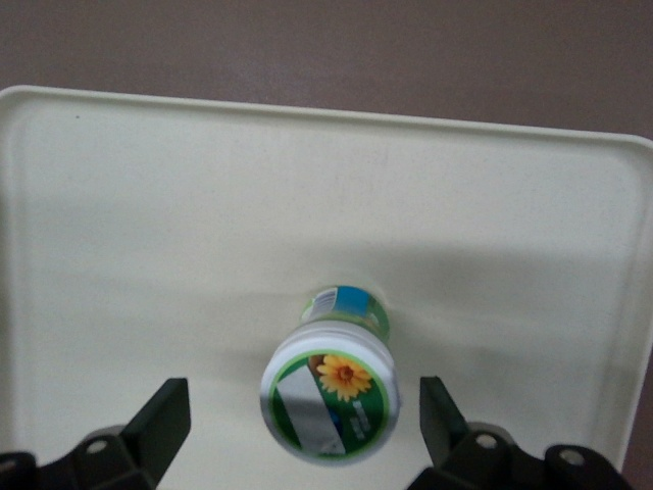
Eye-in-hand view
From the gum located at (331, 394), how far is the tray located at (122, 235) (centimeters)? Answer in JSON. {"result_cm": 16.9}
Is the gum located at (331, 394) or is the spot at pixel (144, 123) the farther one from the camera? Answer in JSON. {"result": "spot at pixel (144, 123)"}
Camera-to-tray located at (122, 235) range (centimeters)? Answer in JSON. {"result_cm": 23.7}
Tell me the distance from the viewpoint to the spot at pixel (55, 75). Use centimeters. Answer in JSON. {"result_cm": 22.8}
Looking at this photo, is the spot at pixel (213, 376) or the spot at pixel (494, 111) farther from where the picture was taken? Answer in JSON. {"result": "spot at pixel (213, 376)"}
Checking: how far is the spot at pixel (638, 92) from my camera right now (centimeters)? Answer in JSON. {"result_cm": 19.8}
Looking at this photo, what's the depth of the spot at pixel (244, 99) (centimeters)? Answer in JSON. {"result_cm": 21.9}
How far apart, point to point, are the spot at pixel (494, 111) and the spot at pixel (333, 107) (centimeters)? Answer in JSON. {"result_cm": 8.6}
